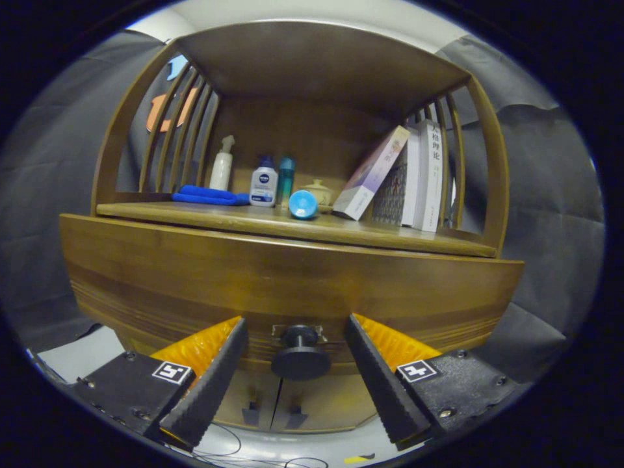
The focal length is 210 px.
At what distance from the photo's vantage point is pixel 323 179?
52.0cm

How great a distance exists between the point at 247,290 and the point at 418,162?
0.407 meters

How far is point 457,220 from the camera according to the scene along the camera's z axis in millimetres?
307

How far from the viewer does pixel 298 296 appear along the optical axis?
135 mm

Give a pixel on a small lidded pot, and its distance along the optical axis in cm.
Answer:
(319, 192), 44.0 cm

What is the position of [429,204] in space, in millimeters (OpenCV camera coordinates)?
(221, -65, 352)

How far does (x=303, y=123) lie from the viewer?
49.2cm

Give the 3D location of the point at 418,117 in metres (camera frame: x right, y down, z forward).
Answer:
(0.284, -0.352, 0.426)

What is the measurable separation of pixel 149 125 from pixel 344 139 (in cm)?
92.2

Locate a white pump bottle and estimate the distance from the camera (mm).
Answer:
[221,166], 446 mm

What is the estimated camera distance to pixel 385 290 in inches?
5.55

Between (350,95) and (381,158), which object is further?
(350,95)

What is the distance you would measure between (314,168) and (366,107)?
0.869ft

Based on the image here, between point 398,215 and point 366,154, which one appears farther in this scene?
point 366,154

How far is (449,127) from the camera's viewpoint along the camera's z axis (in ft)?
1.081

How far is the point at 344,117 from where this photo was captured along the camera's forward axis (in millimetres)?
494

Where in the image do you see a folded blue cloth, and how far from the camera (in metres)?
(207, 195), 0.369 metres

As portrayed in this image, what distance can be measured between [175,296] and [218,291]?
0.123 feet

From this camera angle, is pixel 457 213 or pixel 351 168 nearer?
pixel 457 213

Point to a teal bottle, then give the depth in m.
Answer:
[285, 179], 0.489 m

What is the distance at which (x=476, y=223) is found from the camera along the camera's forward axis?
73.3 cm
